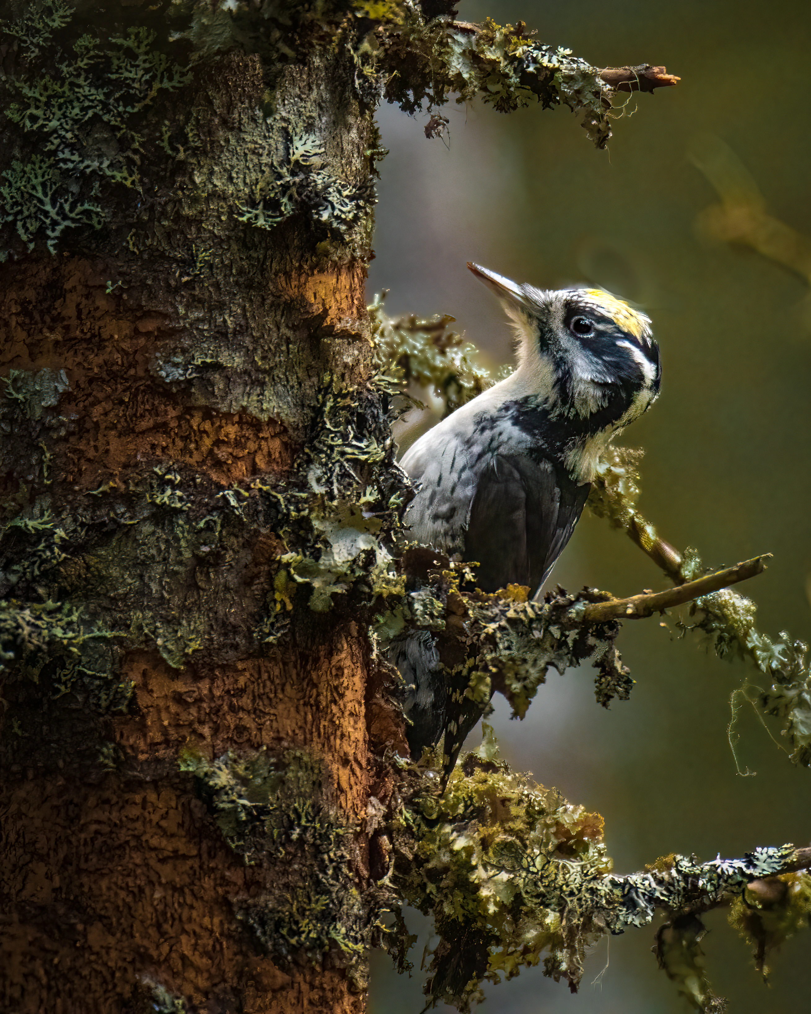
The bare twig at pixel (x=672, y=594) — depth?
328mm
